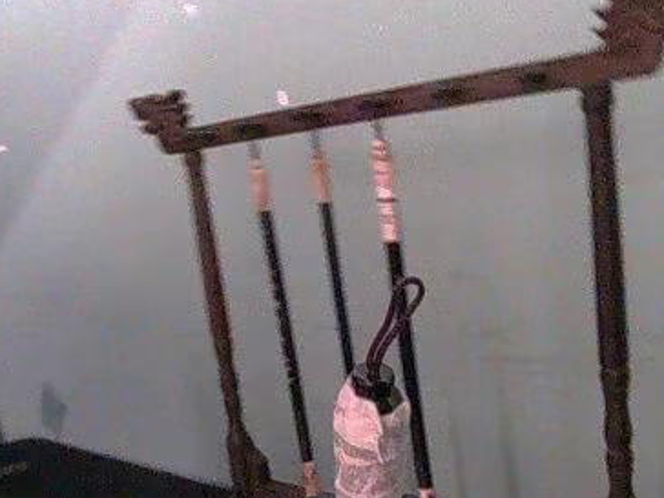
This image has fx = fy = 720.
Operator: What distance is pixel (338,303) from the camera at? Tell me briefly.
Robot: Close to 393 millimeters.
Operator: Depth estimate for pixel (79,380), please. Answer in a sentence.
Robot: The depth is 852 millimeters.
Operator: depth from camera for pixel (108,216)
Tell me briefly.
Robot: Close to 734 millimeters.
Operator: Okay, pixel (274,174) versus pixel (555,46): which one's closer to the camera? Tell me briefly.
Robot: Pixel (555,46), it seems.
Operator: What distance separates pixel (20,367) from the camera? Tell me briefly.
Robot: Looks like 937 millimeters.
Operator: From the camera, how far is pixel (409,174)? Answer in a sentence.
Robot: It's about 504 millimeters away.
